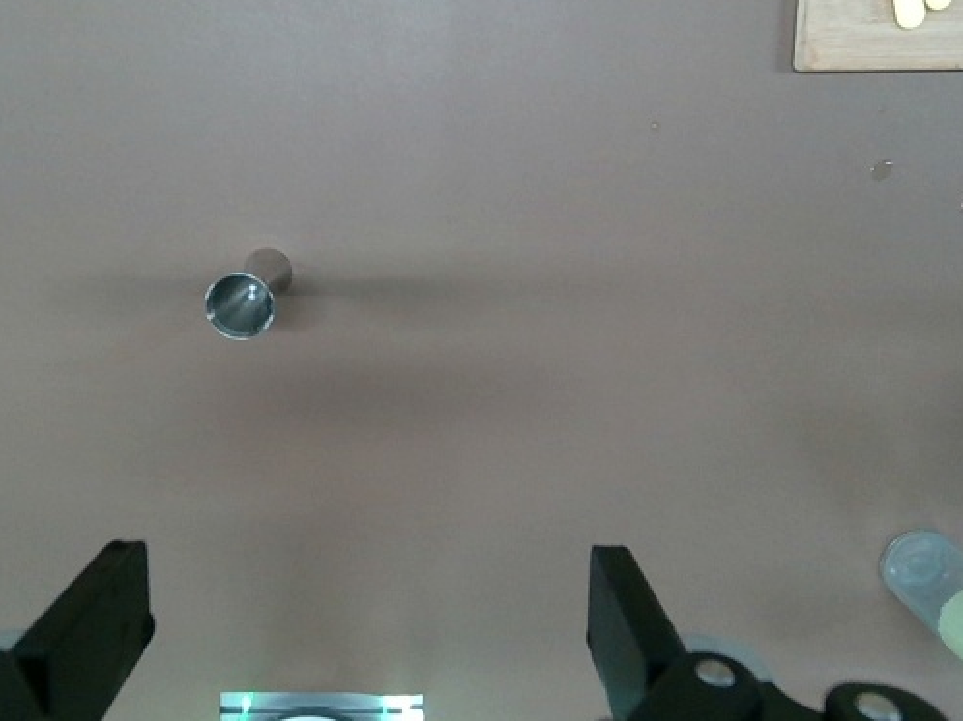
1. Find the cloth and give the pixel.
Cloth not found.
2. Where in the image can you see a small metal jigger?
[244, 300]
